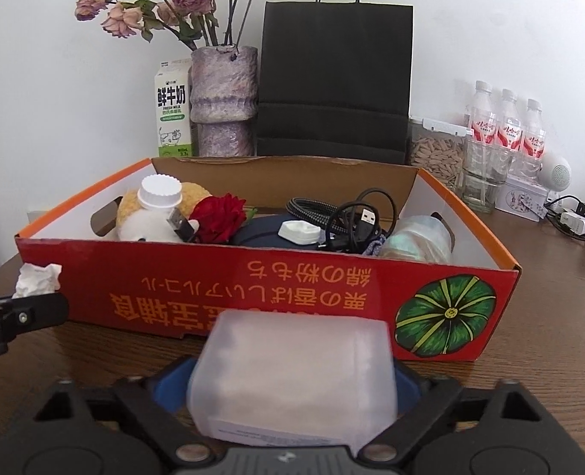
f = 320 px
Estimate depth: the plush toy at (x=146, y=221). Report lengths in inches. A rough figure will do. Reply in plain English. I'd say 9 inches.
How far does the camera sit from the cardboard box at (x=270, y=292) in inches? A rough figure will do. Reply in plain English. 6 inches, roughly.
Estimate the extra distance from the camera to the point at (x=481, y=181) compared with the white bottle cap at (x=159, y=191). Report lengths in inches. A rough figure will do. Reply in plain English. My estimate is 7 inches.
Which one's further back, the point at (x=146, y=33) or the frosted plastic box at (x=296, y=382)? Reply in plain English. The point at (x=146, y=33) is further.
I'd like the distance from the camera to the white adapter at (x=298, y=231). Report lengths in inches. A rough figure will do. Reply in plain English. Somewhere near 9 inches.
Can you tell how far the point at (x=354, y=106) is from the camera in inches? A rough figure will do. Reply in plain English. Somewhere near 19 inches.
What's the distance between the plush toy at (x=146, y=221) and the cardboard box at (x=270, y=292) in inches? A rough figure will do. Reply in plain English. Close to 5 inches.
